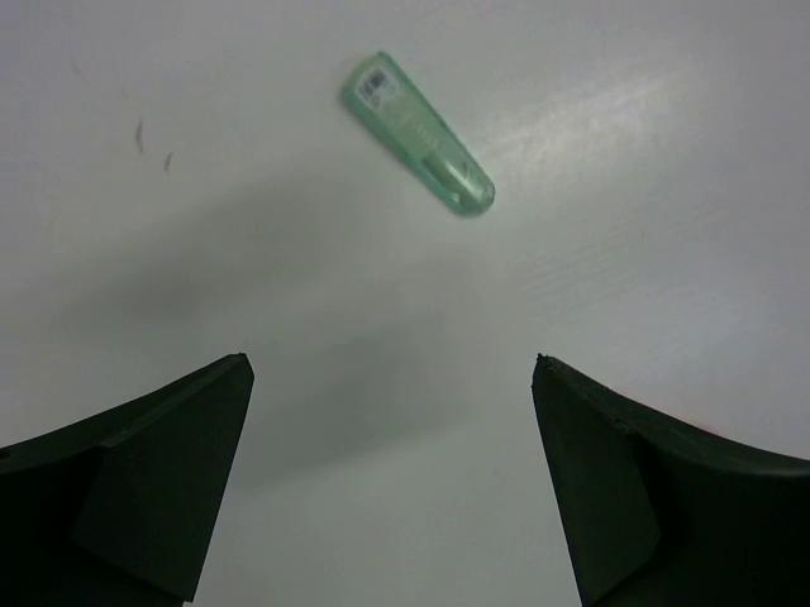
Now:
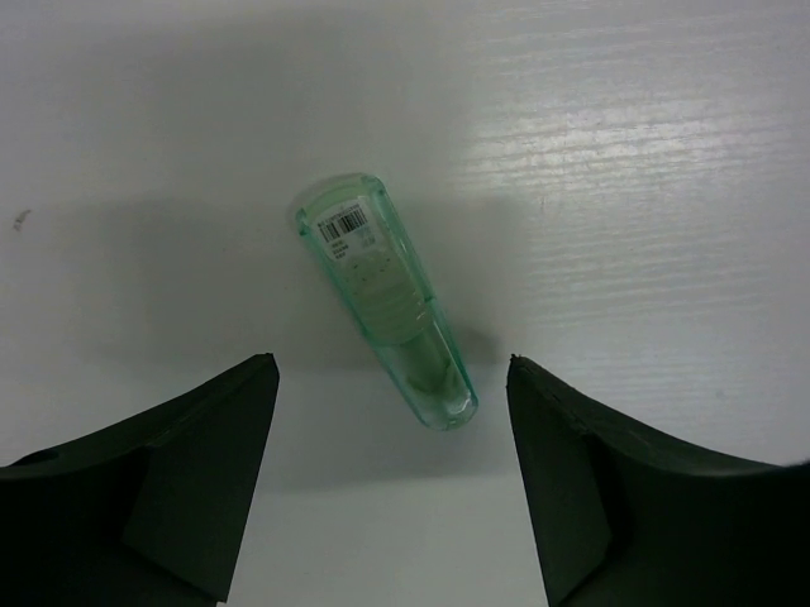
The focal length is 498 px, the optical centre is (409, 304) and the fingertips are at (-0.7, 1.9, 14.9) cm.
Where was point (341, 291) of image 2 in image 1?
[383, 131]
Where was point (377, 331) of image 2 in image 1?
[414, 151]
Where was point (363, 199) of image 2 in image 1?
[381, 64]
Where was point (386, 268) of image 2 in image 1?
[408, 105]
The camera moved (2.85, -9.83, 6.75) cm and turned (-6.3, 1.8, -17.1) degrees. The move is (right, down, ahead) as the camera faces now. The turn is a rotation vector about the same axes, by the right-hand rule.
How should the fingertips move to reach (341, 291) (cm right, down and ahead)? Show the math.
In image 1: (383, 131)
Lens distortion: small
With the camera's turn undone = (383, 131) rotated by (6.3, -1.8, 17.1) degrees = (429, 65)
Disparity in y = 65 − 291 = -226 px
Pixels from centre = 65 − 304 = -239 px
Depth = (focal length × move down − pixels from centre × move ahead) ÷ disparity = (498 × (-9.83) − (-239) × 6.75) ÷ (-226) = (-4895.34 − (-1613.25)) ÷ (-226) = -3282.09 ÷ (-226) = 14.5 cm
Right of the camera = (x − centre x) × depth ÷ focal length = (341 − 409) × 14.5 ÷ 498 = -2.0 cm
Down from the camera = (y − centre y) × depth ÷ focal length = (291 − 304) × 14.5 ÷ 498 = -0.4 cm
From the fingertips = (right, down, depth) − fingertips = (-2.0, -0.4, 14.5) − (-0.7, 1.9, 14.9) = (-1.3, -2.3, -0.4) cm
Would the fingertips close on that exact spot? no
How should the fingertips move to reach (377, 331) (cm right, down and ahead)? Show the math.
In image 1: (414, 151)
Lens distortion: small
With the camera's turn undone = (414, 151) rotated by (6.3, -1.8, 17.1) degrees = (453, 96)
Disparity in y = 96 − 331 = -235 px
Pixels from centre = 96 − 304 = -208 px
Depth = (focal length × move down − pixels from centre × move ahead) ÷ disparity = (498 × (-9.83) − (-208) × 6.75) ÷ (-235) = (-4895.34 − (-1404)) ÷ (-235) = -3491.34 ÷ (-235) = 14.9 cm
Right of the camera = (x − centre x) × depth ÷ focal length = (377 − 409) × 14.9 ÷ 498 = -1.0 cm
Down from the camera = (y − centre y) × depth ÷ focal length = (331 − 304) × 14.9 ÷ 498 = 0.8 cm
From the fingertips = (right, down, depth) − fingertips = (-1.0, 0.8, 14.9) − (-0.7, 1.9, 14.9) = (-0.3, -1.1, 0.0) cm
Would the fingertips close on that exact spot? maybe
